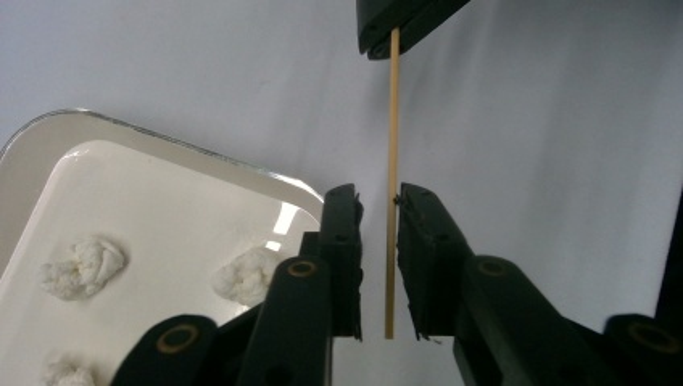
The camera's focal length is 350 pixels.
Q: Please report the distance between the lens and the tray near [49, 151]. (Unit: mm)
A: approximately 153mm
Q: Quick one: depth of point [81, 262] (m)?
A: approximately 0.143m
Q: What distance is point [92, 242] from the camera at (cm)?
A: approximately 14.6cm
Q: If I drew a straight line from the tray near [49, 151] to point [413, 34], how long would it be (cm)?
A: approximately 16.2cm
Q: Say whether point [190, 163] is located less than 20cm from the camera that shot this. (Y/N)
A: Y
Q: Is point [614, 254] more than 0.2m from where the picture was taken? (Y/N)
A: N
